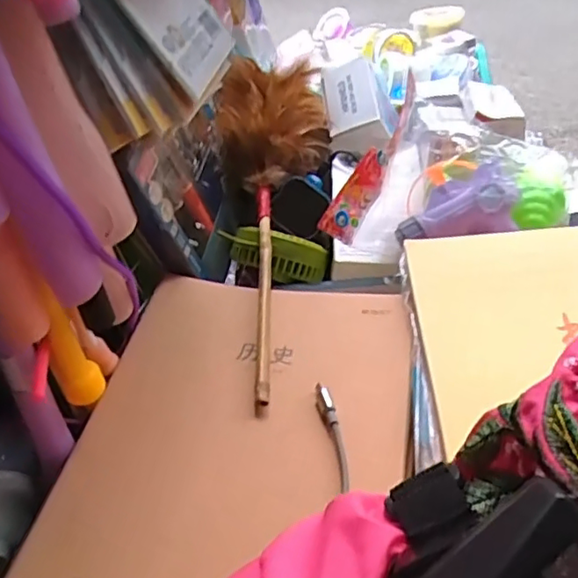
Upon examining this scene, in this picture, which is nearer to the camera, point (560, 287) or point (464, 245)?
point (560, 287)

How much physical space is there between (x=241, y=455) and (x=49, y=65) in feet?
0.725

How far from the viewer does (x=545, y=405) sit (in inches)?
6.65

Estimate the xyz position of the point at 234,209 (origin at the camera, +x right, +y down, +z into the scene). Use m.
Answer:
(-0.047, -0.068, 0.513)

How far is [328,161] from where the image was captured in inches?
21.00

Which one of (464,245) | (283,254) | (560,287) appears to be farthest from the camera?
(283,254)

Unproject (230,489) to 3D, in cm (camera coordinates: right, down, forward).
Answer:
(-3.2, 10.9, 32.4)

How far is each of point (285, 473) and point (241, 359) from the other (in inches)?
3.53

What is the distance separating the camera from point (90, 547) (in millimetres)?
301

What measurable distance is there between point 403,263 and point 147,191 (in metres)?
0.185

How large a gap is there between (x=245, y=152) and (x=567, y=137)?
1.446 meters

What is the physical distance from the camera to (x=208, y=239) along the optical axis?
47.8 cm

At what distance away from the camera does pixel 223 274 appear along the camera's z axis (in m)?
0.482

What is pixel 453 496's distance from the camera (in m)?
0.183

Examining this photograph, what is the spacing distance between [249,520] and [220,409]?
0.073m

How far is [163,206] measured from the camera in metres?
0.414

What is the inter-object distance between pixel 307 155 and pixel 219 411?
0.267m

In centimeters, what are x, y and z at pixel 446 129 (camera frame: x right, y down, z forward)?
(12.9, -13.0, 48.7)

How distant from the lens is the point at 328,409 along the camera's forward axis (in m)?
0.346

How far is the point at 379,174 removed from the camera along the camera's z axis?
18.12 inches

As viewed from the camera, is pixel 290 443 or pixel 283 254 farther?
pixel 283 254

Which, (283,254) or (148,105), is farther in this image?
(283,254)

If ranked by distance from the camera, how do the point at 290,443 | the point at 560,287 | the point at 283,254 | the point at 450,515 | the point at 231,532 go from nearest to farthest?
1. the point at 450,515
2. the point at 231,532
3. the point at 290,443
4. the point at 560,287
5. the point at 283,254
